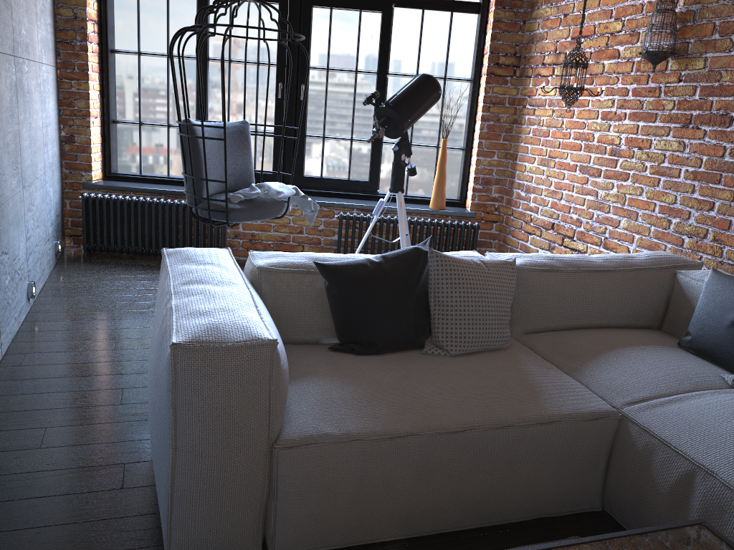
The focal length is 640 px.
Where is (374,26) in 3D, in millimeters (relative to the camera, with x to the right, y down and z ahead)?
(474, -15935, 40002)

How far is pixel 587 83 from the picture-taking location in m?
3.92

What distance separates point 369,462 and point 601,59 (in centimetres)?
307

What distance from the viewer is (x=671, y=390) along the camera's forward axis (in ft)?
6.97

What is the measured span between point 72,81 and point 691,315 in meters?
4.34

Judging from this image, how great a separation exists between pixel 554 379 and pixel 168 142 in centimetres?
389

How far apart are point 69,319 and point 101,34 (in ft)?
8.10

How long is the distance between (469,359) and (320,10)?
41.3 metres

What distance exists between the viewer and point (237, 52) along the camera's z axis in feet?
131

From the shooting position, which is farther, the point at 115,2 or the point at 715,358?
the point at 115,2

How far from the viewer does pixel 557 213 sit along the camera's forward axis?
166 inches

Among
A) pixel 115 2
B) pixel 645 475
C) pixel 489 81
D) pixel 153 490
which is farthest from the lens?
pixel 115 2

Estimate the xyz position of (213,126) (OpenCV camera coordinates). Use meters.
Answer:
(-0.74, -0.74, 3.07)

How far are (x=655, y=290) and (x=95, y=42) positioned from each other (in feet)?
13.8

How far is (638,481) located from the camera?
1910 mm

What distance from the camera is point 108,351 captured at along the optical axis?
10.0ft

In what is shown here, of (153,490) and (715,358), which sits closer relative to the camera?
(153,490)

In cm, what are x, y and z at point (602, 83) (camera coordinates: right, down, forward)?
(140, -117, 378)

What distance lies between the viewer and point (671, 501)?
70.3 inches

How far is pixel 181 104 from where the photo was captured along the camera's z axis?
39.9 meters

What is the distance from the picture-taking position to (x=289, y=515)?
5.63 ft

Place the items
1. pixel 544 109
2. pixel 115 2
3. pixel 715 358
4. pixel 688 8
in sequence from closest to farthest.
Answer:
pixel 715 358, pixel 688 8, pixel 544 109, pixel 115 2

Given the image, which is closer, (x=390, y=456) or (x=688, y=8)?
(x=390, y=456)
